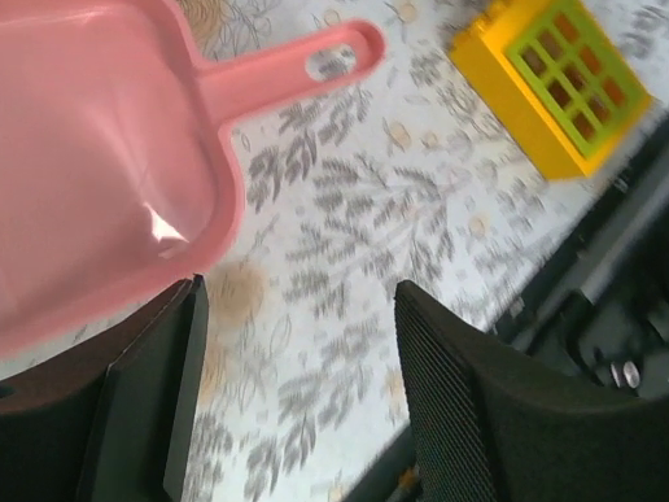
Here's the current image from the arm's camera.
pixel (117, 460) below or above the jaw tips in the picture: below
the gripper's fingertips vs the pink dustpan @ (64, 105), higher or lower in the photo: lower
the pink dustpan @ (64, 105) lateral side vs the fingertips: left
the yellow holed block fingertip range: 210 millimetres
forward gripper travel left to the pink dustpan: 117 millimetres
